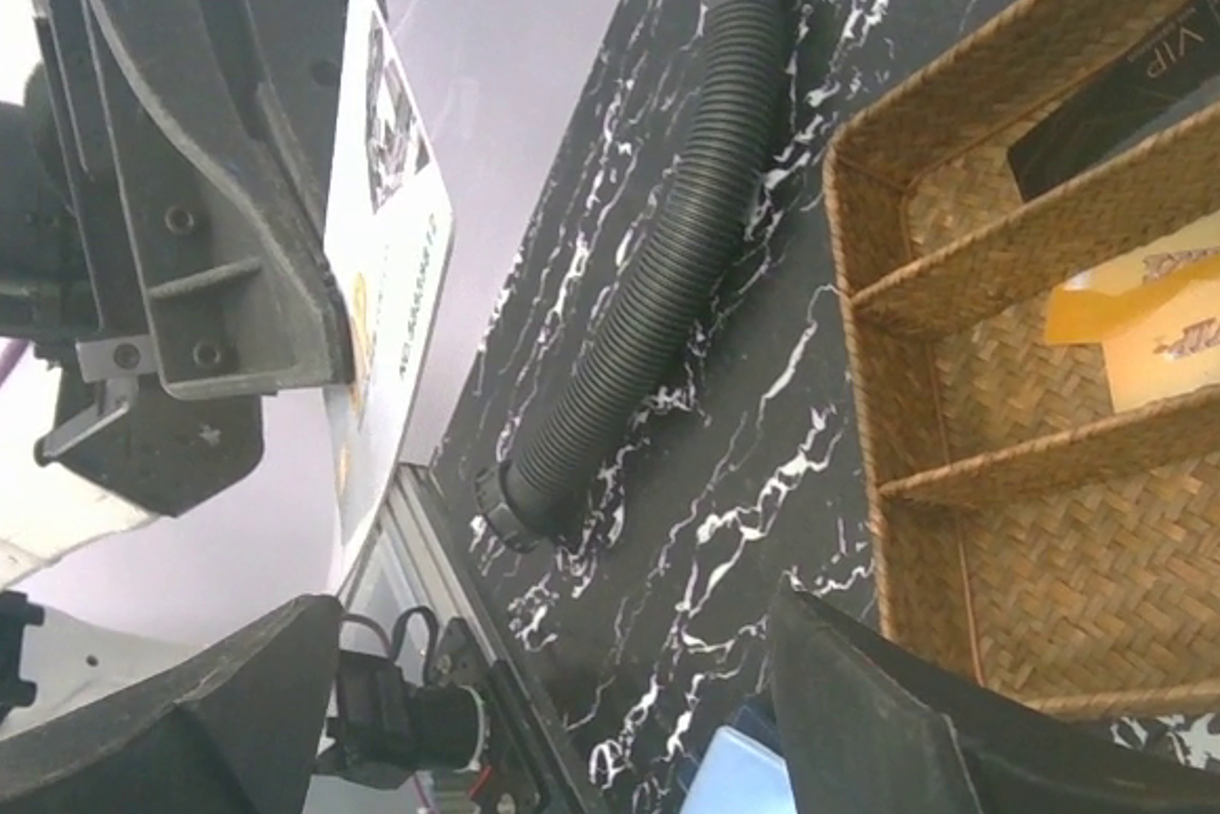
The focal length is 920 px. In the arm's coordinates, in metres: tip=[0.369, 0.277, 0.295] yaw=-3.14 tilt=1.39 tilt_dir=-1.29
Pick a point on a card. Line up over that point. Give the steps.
Card: at (388, 209)
Where the gripper would land: (1161, 697)
Error right in the image ~ 0.023 m, ignoring height (the point only appears left of the landing spot because of the viewpoint)
Error up in the image ~ 0.047 m
Image right, in the arm's axes = (cos(yaw), sin(yaw)) = (cos(-3.14), sin(-3.14)) = (-1.000, -0.002)
Image up, in the arm's axes = (-sin(yaw), cos(yaw)) = (0.002, -1.000)
Move = error right * image right + error up * image up = 0.023 * (-1.000, -0.002) + 0.047 * (0.002, -1.000) = (-0.023, -0.047) m
New position = tip + move = (0.369, 0.277) + (-0.023, -0.047) = (0.346, 0.230) m
Length of the move = sqrt((-0.023)**2 + (-0.047)**2) = 0.052 m
Lined up to begin with (within 0.02 m)? 0.052 >= 0.02, so no
